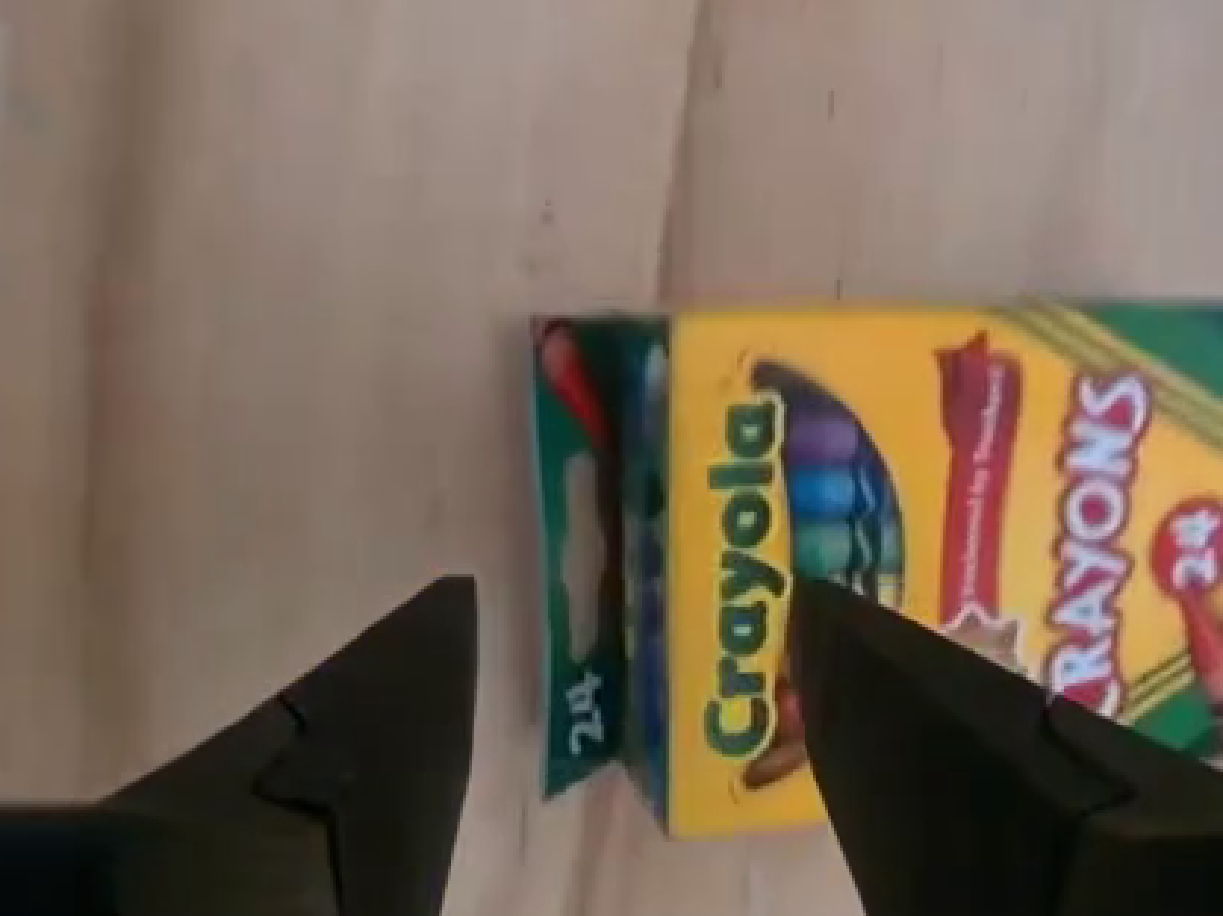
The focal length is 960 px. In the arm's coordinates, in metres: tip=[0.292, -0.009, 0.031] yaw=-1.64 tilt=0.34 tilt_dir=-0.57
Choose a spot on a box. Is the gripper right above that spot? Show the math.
Box: at (932, 540)
Going straight down, the gripper lands at: (581, 576)
Gap right in the image ≈ 0.047 m
Gap up in the image ≈ 0.006 m
Image right, in the arm's axes = (cos(yaw), sin(yaw)) = (cos(-1.64), sin(-1.64)) = (-0.069, -0.998)
Image up, in the arm's axes = (-sin(yaw), cos(yaw)) = (0.998, -0.069)
Move = gap right × image right + gap up × image up = 0.047 × (-0.069, -0.998) + 0.006 × (0.998, -0.069) = (0.003, -0.047) m
Goal = tip + move = (0.292, -0.009) + (0.003, -0.047) = (0.295, -0.056) m
Length of the move = √(0.003² + (-0.047)²) = 0.047 m
Lined up (within 0.02 m)? 0.047 ≥ 0.02, so no
